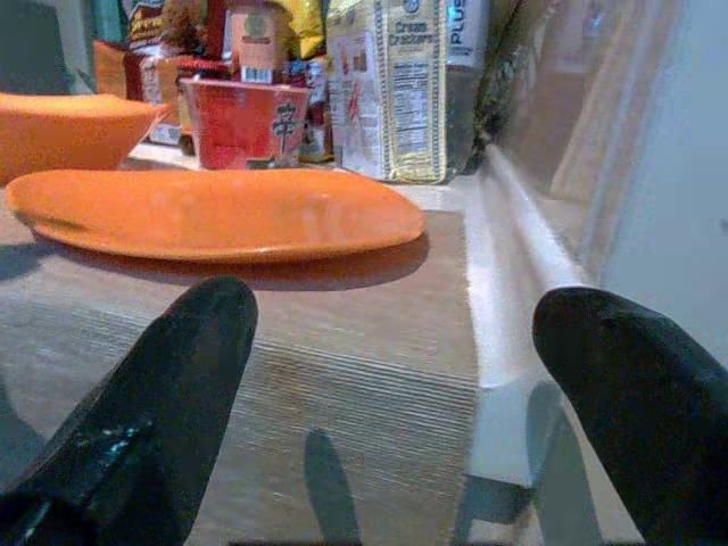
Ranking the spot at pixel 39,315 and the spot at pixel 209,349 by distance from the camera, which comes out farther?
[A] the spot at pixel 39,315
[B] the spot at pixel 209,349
[A]
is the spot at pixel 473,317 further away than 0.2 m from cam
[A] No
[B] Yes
[A]
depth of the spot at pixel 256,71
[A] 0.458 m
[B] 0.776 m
[A]
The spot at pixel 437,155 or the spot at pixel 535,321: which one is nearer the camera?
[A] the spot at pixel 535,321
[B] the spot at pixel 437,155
[A]
